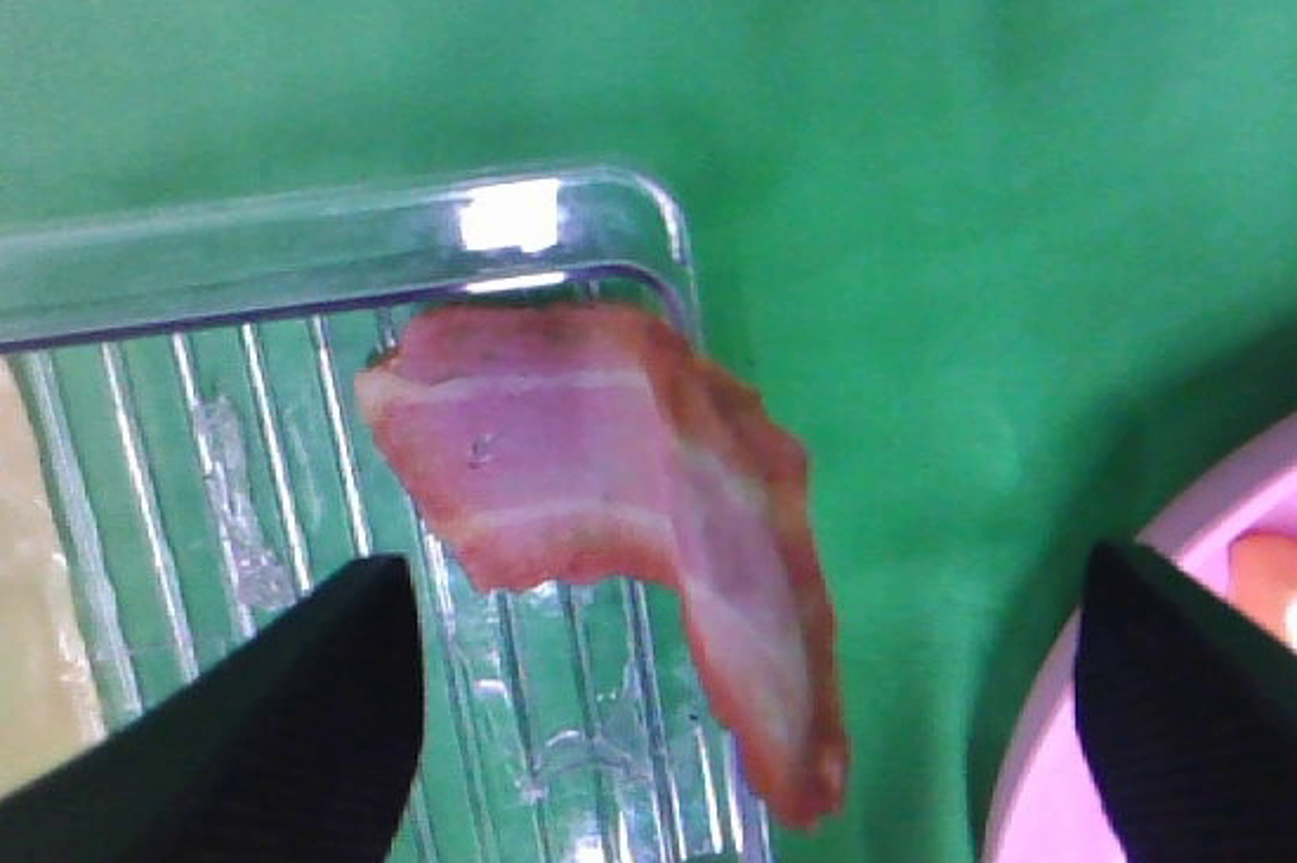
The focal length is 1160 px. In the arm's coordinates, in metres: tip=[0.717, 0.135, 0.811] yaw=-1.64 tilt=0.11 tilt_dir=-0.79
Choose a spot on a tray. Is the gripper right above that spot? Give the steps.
Tray: at (595, 814)
Going straight down, the gripper lands at: (744, 631)
Offset right in the image ≈ -0.019 m
Offset up in the image ≈ -0.081 m
Image right, in the arm's axes = (cos(yaw), sin(yaw)) = (cos(-1.64), sin(-1.64)) = (-0.069, -0.998)
Image up, in the arm's axes = (-sin(yaw), cos(yaw)) = (0.998, -0.069)
Move = offset right × image right + offset up × image up = -0.019 × (-0.069, -0.998) + (-0.081) × (0.998, -0.069) = (-0.080, 0.025) m
Target = tip + move = (0.717, 0.135) + (-0.080, 0.025) = (0.637, 0.160) m
Distance to move = √((-0.080)² + 0.025²) = 0.084 m
Lined up (within 0.02 m)? 0.084 ≥ 0.02, so no
